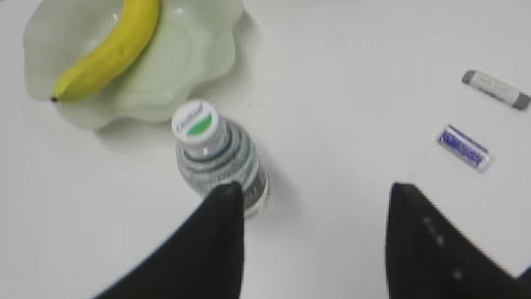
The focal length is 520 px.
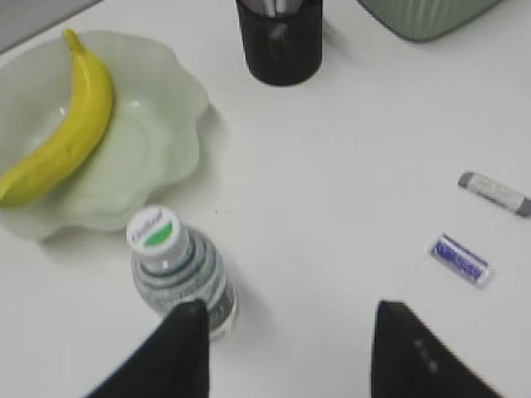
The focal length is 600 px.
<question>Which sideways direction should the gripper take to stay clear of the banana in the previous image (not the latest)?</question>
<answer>Right.</answer>
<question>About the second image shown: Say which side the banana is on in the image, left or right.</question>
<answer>Left.</answer>
